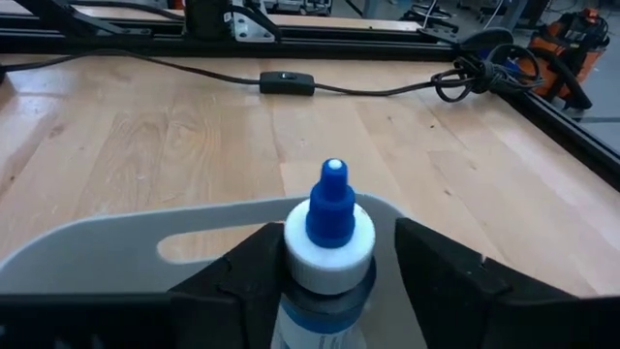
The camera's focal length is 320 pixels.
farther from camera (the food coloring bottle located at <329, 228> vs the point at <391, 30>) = point at <391, 30>
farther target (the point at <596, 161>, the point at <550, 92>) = point at <550, 92>
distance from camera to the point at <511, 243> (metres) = 0.225
